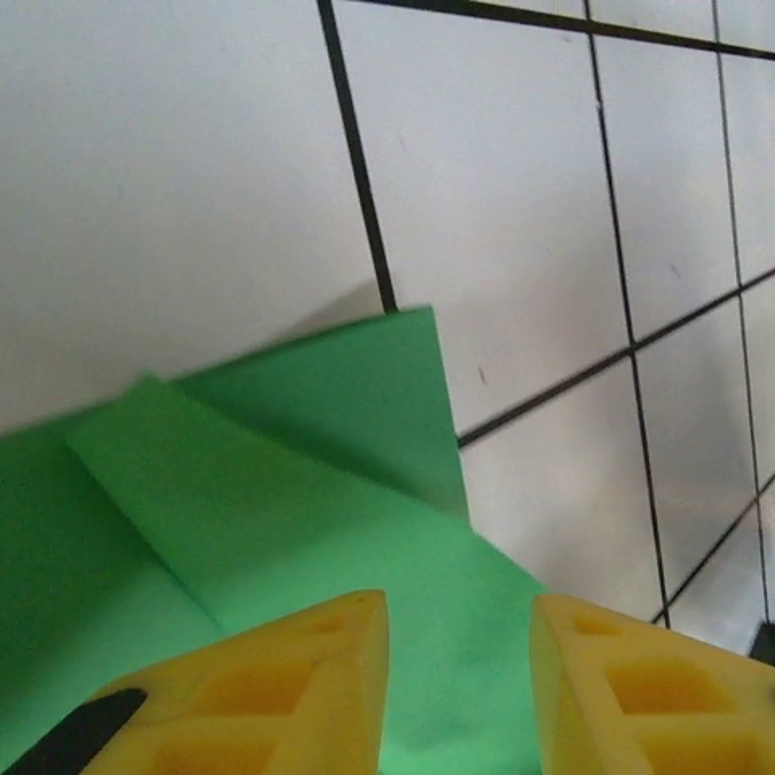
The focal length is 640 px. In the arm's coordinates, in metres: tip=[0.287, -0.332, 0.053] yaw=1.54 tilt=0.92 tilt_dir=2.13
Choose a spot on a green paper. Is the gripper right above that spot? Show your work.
Green paper: at (268, 532)
Spot straight below the gripper: (300, 570)
Offset right in the picture ≈ -0.006 m
Offset up in the picture ≈ 0.008 m
Picture right, in the arm's axes = (cos(yaw), sin(yaw)) = (cos(1.54), sin(1.54)) = (0.031, 1.000)
Picture up, in the arm's axes = (-sin(yaw), cos(yaw)) = (-1.000, 0.031)
Move = offset right × picture right + offset up × picture up = -0.006 × (0.031, 1.000) + 0.008 × (-1.000, 0.031) = (-0.008, -0.006) m
Goal = tip + move = (0.287, -0.332) + (-0.008, -0.006) = (0.279, -0.338) m
Length of the move = √((-0.008)² + (-0.006)²) = 0.010 m
Lined up (within 0.02 m)? 0.010 < 0.02, so yes
